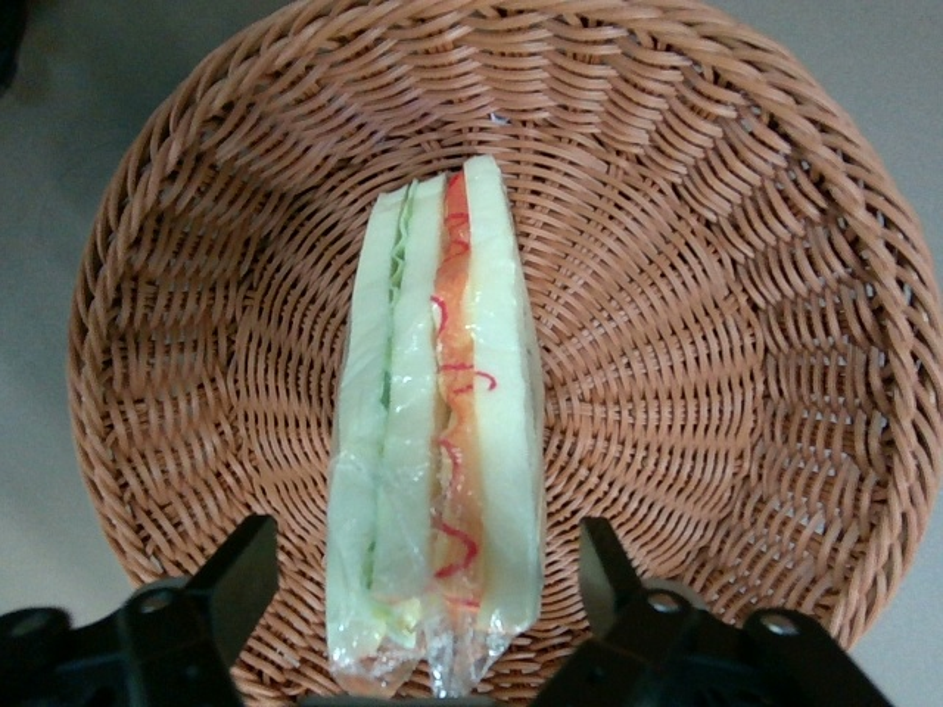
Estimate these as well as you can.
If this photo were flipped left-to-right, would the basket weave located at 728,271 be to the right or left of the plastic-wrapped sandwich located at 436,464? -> Left
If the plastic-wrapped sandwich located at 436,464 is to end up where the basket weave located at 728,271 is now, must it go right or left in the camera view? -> Right
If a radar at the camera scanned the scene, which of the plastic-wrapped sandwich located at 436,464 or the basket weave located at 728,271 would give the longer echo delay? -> The basket weave
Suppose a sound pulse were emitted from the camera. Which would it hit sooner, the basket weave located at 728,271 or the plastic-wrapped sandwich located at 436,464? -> The plastic-wrapped sandwich
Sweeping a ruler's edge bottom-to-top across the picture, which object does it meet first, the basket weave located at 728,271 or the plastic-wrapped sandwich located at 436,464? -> The plastic-wrapped sandwich
